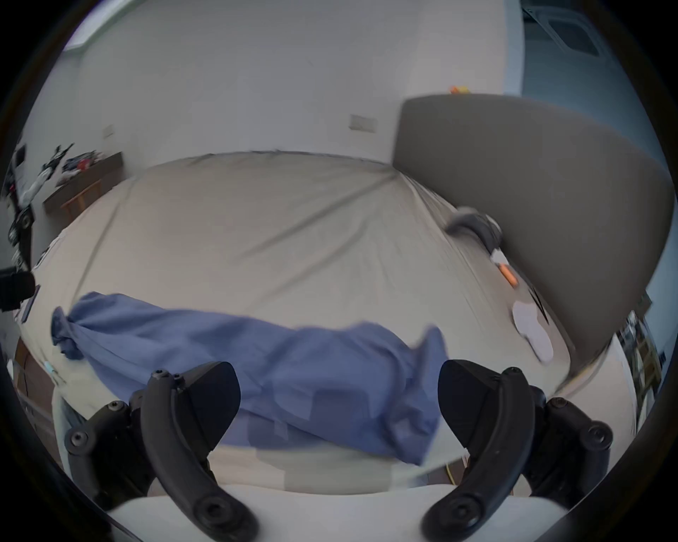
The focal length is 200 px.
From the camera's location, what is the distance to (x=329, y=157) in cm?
110.5

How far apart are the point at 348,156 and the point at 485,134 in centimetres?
96.8

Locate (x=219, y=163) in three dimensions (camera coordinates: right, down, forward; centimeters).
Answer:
(-65.1, -58.6, 86.3)

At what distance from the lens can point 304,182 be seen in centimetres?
67.3

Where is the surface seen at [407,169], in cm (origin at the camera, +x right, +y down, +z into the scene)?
(40.6, -60.4, 104.2)

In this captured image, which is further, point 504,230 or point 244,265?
point 504,230

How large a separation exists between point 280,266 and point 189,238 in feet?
0.791

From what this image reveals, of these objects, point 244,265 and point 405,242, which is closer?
point 244,265

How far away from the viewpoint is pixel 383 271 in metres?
0.355

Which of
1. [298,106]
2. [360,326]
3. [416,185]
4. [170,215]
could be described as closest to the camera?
[360,326]

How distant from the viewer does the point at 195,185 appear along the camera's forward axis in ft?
2.008

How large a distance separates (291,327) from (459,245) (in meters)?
0.475

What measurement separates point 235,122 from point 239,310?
53.97 inches

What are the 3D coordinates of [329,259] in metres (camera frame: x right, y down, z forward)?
(-0.017, -0.021, 0.358)

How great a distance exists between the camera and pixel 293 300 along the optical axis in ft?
0.924

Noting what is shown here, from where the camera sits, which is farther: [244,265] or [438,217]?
[438,217]

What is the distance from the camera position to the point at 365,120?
108.6 cm

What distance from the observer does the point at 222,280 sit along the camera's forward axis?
289mm

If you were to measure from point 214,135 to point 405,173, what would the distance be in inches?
51.07

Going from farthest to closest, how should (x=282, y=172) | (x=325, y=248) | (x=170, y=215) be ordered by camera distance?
1. (x=282, y=172)
2. (x=170, y=215)
3. (x=325, y=248)

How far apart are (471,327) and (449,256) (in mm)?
201

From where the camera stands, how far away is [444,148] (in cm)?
68.4

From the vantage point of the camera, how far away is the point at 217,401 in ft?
0.231
